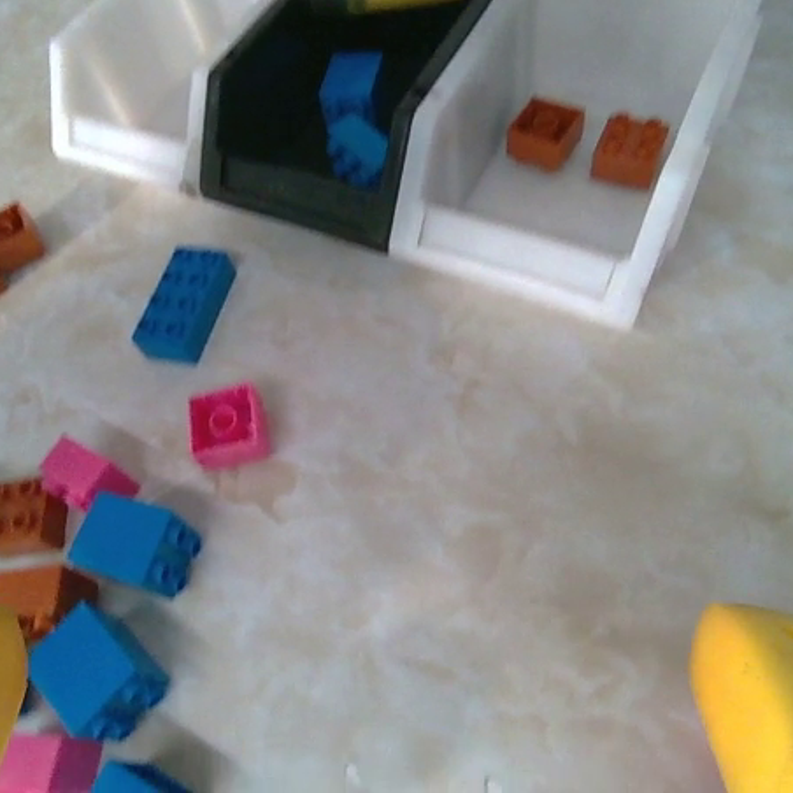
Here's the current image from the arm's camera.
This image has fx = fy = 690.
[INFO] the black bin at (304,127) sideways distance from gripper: Left: 3.1cm.
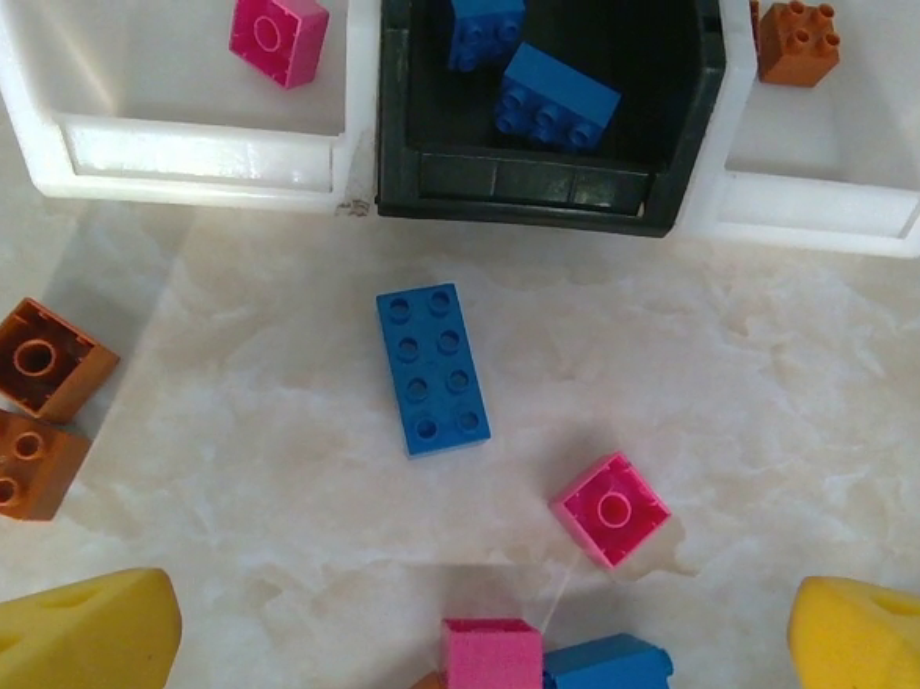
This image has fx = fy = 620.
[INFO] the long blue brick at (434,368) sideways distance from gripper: Left: 1.9cm.
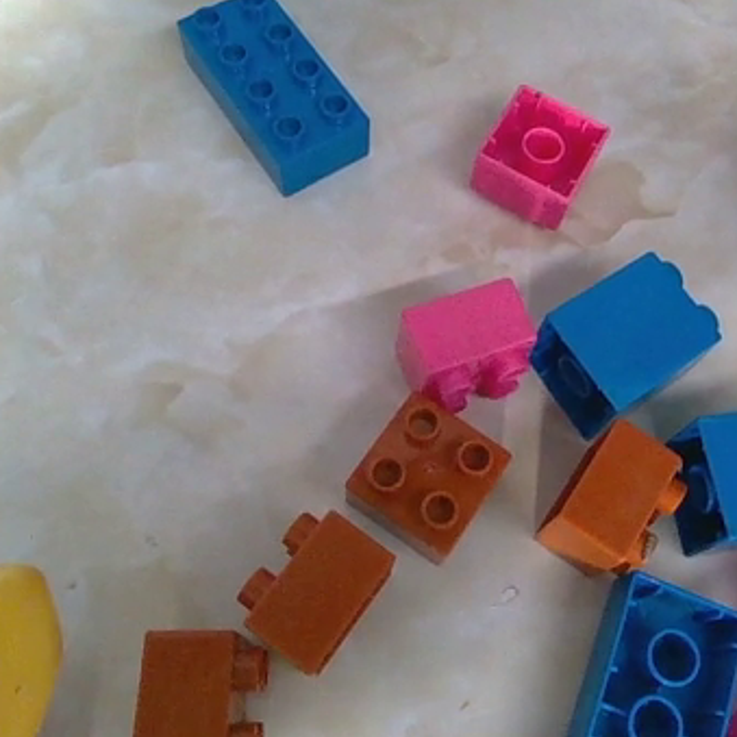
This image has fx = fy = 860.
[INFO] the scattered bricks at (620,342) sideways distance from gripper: Right: 3.7cm.
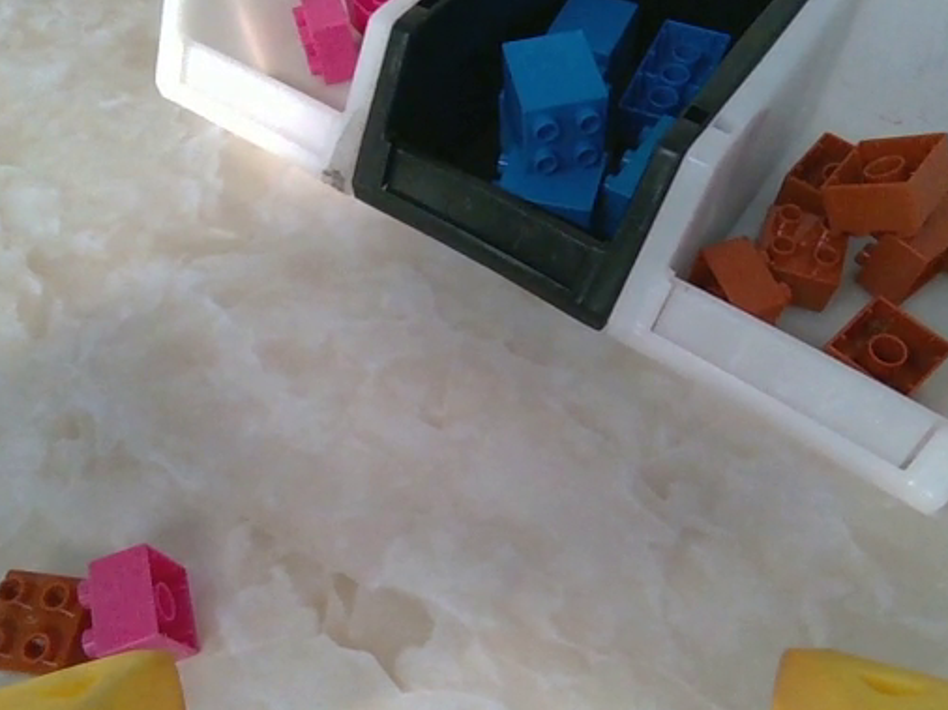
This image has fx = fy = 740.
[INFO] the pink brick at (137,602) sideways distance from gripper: Left: 10.4cm.
